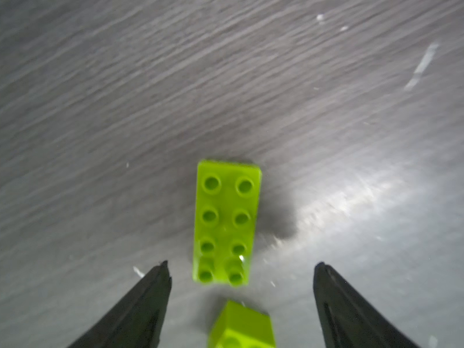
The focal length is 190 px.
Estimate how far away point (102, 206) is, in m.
0.107
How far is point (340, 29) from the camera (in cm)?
9.2
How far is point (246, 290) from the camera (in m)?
0.121
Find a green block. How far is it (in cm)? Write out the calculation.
Location: (228, 183)
Edge pixels: (218, 282), (230, 163)
Apparent span = √((230 - 218)² + (282 - 163)²) = 120 px
True span ≈ 6.1 cm
Depth = focal length · true span / apparent span = 190 · 6.1 / 120 = 9.7 cm
